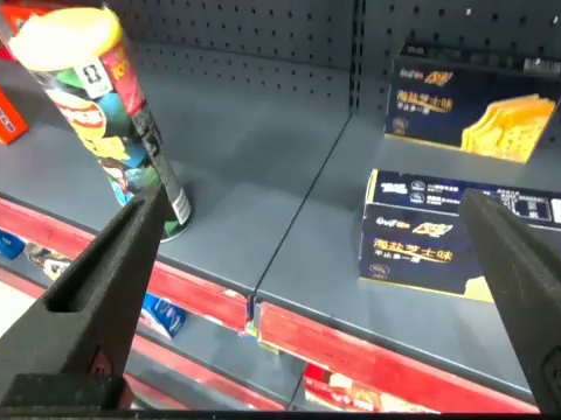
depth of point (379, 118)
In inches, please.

19.3

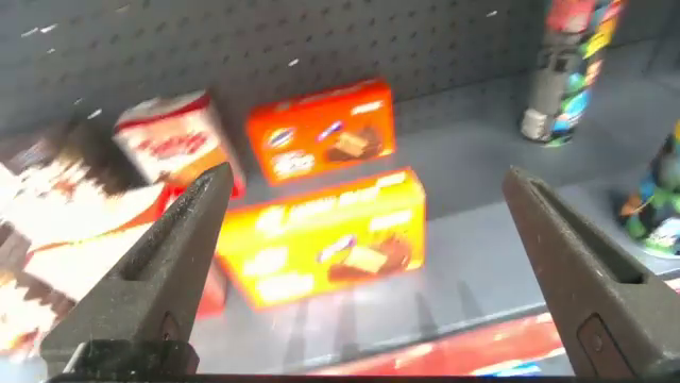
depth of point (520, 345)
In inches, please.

11.9

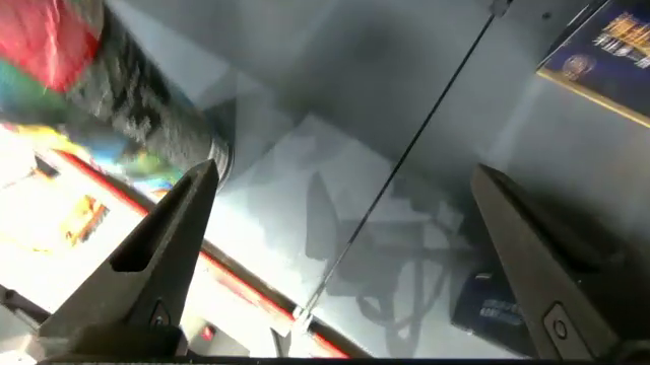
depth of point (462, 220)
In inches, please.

9.6

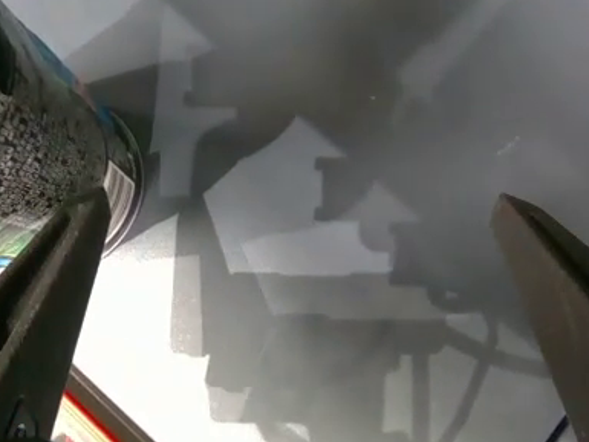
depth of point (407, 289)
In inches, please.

7.5

